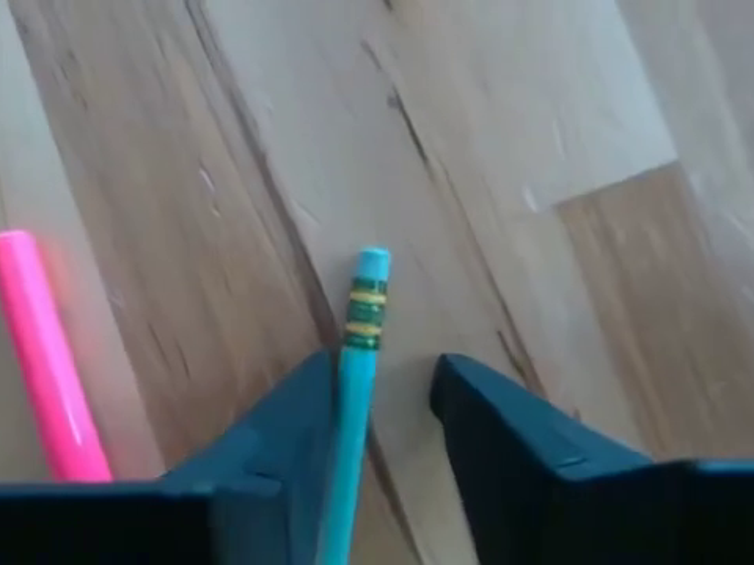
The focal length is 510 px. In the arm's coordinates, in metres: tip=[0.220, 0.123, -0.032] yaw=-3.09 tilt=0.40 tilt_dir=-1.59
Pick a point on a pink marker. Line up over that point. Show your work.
Pink marker: pixel (43, 361)
Spot straight below the gripper: (379, 372)
Gap right in the picture ≈ -0.062 m
Gap up in the picture ≈ 0.004 m
Picture right, in the arm's axes = (cos(yaw), sin(yaw)) = (cos(-3.09), sin(-3.09)) = (-0.999, -0.052)
Picture up, in the arm's axes = (-sin(yaw), cos(yaw)) = (0.052, -0.999)
Move = gap right · picture right + gap up · picture up = -0.062 · (-0.999, -0.052) + 0.004 · (0.052, -0.999) = (0.062, -0.001) m
Goal = tip + move = (0.220, 0.123) + (0.062, -0.001) = (0.282, 0.122) m
Length of the move = √(0.062² + (-0.001)²) = 0.062 m
Lined up before the move (within 0.02 m)? 0.062 ≥ 0.02, so no
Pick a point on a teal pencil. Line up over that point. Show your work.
Teal pencil: pixel (366, 306)
Spot straight below the gripper: (379, 372)
Gap right in the picture ≈ -0.004 m
Gap up in the picture ≈ 0.014 m
Picture right, in the arm's axes = (cos(yaw), sin(yaw)) = (cos(-3.09), sin(-3.09)) = (-0.999, -0.052)
Picture up, in the arm's axes = (-sin(yaw), cos(yaw)) = (0.052, -0.999)
Move = gap right · picture right + gap up · picture up = -0.004 · (-0.999, -0.052) + 0.014 · (0.052, -0.999) = (0.005, -0.014) m
Goal = tip + move = (0.220, 0.123) + (0.005, -0.014) = (0.225, 0.109) m
Length of the move = √(0.005² + (-0.014)²) = 0.015 m
Lined up before the move (within 0.02 m)? 0.015 < 0.02, so yes
